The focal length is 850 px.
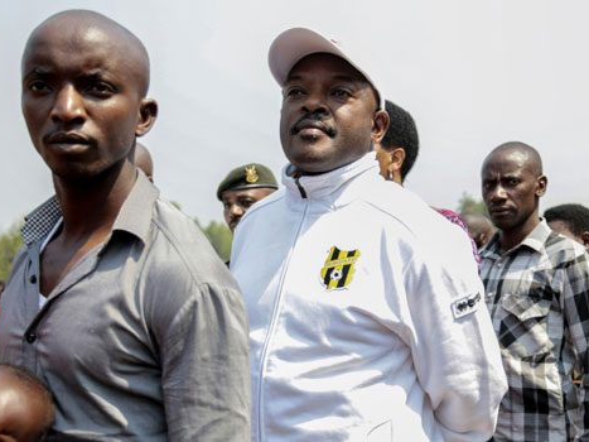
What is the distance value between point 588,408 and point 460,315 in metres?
1.78

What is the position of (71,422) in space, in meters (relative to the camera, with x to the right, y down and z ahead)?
(-0.48, 0.43, 1.82)

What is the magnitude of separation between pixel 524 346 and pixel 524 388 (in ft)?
0.69

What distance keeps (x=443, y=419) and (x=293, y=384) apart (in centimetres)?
58

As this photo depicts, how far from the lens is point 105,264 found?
6.16 feet

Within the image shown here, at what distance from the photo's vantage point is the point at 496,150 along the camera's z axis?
200 inches

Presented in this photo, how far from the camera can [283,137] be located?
313cm

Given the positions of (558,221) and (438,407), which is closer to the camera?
(438,407)

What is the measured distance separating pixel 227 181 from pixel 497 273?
5.73ft

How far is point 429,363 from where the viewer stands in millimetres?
2800

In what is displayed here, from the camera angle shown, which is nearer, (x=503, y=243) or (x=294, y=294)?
(x=294, y=294)

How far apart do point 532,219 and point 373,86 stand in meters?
2.07

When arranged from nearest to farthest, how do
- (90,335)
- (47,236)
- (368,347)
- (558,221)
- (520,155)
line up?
(90,335), (47,236), (368,347), (520,155), (558,221)

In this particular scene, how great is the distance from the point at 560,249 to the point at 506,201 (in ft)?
1.67

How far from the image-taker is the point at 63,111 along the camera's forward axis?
6.15 feet

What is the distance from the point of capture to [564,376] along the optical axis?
4.31 meters

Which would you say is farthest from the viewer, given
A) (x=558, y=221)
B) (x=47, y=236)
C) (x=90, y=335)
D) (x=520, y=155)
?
(x=558, y=221)

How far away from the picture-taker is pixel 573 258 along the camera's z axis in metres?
4.43

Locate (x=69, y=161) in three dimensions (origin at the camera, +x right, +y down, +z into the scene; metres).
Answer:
(-0.51, -0.14, 1.93)

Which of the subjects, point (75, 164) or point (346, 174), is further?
point (346, 174)

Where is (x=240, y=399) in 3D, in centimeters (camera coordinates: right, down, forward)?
(-12, 39, 185)

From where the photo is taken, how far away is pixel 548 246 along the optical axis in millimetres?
4590

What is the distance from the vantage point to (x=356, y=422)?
2.66m
